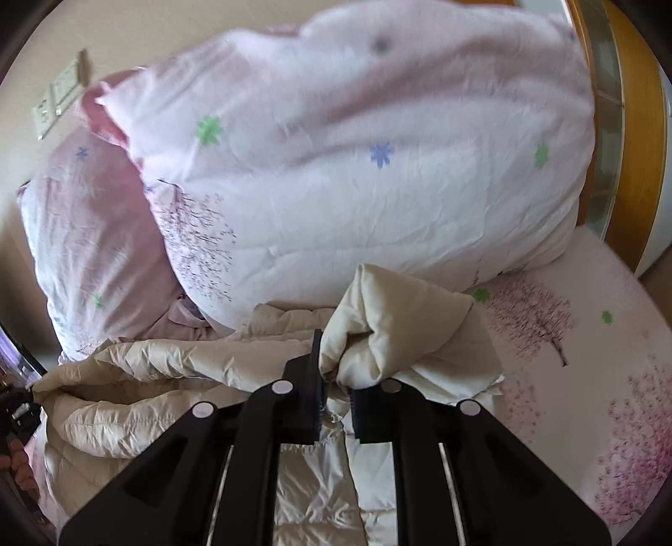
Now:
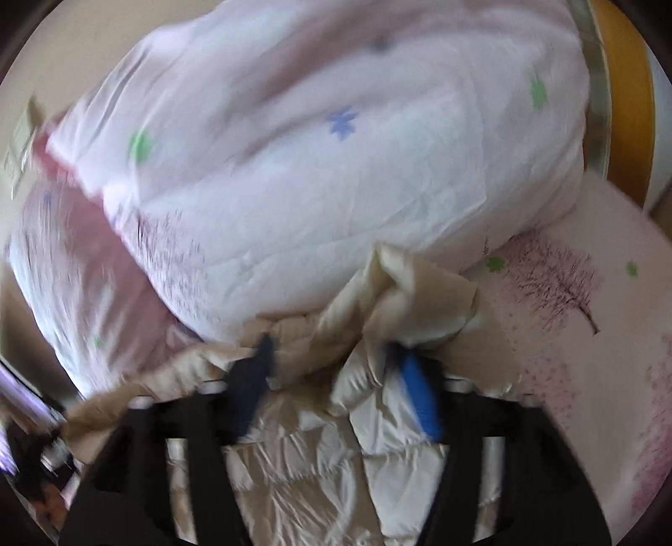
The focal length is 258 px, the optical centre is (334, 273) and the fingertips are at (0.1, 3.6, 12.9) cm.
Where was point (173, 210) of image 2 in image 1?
[214, 193]
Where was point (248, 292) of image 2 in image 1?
[266, 280]
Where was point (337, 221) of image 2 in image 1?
[360, 232]
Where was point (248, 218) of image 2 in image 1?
[284, 215]
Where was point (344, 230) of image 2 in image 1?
[364, 241]
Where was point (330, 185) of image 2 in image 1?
[361, 202]
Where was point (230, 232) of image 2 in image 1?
[265, 224]
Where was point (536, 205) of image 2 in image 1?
[525, 248]
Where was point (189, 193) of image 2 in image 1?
[234, 182]
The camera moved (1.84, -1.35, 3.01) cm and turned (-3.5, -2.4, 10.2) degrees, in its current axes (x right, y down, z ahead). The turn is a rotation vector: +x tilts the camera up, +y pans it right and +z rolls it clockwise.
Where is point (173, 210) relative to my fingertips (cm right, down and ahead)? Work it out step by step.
Match in image 1: (214, 193)
Lens distortion: too large to triangulate
Estimated depth ≈ 16.0 cm
Right of the camera ≈ -11.9 cm
Down from the camera ≈ -4.7 cm
Offset = (right, down, depth) - fingertips = (-11.9, -4.7, 16.0) - (0.1, 3.6, 12.9) = (-12.0, -8.3, 3.1) cm
Would closing now pinch that exact spot? no
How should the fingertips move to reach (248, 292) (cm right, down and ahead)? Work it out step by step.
Match in image 1: (266, 280)
Lens distortion: too large to triangulate
Estimated depth ≈ 20.1 cm
Right of the camera ≈ -7.0 cm
Down from the camera ≈ 1.6 cm
Offset = (right, down, depth) - fingertips = (-7.0, 1.6, 20.1) - (0.1, 3.6, 12.9) = (-7.1, -2.0, 7.2) cm
Would closing now pinch that exact spot? no
